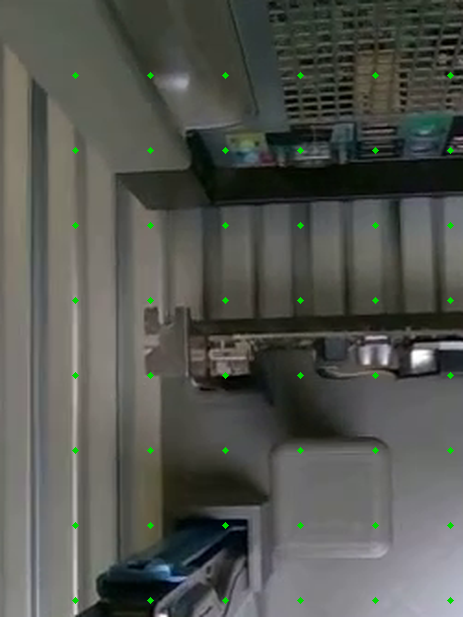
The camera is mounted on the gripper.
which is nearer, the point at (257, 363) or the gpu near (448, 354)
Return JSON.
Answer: {"estimate": "gpu near (448, 354)"}
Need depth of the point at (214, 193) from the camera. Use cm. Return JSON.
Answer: {"estimate_cm": 31.9}
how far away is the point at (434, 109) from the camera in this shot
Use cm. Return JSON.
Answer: {"estimate_cm": 26.8}
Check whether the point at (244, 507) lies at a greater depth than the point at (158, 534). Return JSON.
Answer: {"estimate": false}
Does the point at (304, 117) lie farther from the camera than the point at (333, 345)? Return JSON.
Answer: {"estimate": true}
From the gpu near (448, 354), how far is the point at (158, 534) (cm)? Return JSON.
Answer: {"estimate_cm": 16.0}
